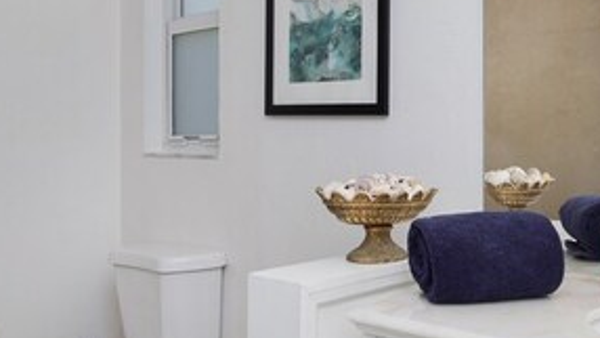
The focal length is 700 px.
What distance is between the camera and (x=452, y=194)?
6.02 ft

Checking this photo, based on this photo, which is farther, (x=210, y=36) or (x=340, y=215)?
(x=210, y=36)

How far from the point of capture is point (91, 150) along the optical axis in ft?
9.80

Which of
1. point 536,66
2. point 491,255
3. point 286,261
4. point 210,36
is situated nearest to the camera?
point 491,255

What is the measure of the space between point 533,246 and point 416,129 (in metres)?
0.63

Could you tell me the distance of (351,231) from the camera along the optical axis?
210 cm

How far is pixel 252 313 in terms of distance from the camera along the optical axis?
169cm

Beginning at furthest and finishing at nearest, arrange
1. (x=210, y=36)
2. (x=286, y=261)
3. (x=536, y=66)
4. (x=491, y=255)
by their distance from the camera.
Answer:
(x=210, y=36), (x=286, y=261), (x=536, y=66), (x=491, y=255)

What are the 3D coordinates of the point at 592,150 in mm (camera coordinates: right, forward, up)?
(714, 1605, 45)

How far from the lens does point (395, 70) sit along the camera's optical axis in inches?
77.4

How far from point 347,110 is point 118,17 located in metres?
1.36

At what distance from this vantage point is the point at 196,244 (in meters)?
2.68

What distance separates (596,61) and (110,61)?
6.74 feet

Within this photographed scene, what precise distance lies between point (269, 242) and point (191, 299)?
14.0 inches

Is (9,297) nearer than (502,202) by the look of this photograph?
No

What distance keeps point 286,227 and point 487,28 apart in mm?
951

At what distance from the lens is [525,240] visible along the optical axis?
1.38 metres

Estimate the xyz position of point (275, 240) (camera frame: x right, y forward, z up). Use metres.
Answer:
(-0.07, 2.35, -0.23)

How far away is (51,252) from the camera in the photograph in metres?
2.90

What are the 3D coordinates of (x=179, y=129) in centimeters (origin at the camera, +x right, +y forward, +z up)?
(-47, 296, 16)

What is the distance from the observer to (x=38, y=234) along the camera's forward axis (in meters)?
2.87

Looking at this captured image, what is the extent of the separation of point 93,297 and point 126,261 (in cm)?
47
